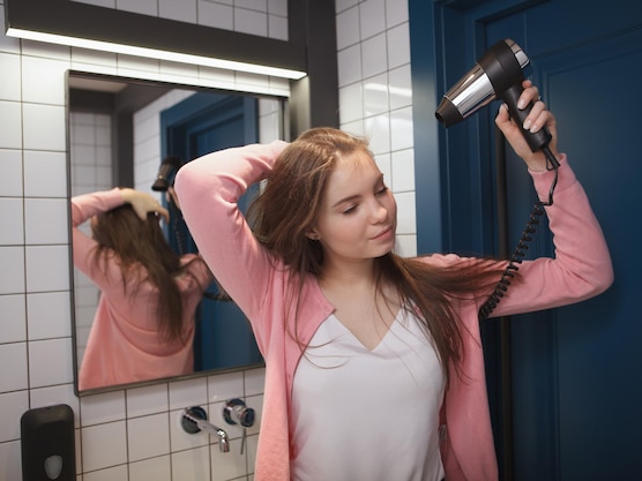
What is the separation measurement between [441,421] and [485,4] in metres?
1.07

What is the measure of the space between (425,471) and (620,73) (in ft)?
3.24

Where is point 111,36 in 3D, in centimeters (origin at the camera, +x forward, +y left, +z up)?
(159, 56, 54)

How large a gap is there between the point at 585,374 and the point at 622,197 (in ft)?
1.43

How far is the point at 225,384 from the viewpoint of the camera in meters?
1.80

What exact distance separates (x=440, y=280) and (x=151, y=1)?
115 cm

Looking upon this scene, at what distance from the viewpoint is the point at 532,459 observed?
60.7 inches

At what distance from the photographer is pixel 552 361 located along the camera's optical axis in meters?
1.50

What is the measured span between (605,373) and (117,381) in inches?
49.7

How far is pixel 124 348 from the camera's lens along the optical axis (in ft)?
5.47

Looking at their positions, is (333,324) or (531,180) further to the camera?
(531,180)

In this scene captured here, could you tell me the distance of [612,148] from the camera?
1351mm

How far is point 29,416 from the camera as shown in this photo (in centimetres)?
148

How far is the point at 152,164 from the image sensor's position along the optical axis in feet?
5.66

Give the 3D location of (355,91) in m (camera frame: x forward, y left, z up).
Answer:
(1.89, -0.11, 0.48)

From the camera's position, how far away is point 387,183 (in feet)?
5.85

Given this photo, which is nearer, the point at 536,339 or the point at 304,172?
the point at 304,172

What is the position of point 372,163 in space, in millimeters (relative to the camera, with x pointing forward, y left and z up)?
(1236, -107, 162)

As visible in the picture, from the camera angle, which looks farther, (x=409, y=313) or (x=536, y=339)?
(x=536, y=339)

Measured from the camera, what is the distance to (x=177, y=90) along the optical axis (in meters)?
1.76

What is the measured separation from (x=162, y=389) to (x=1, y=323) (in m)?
0.46
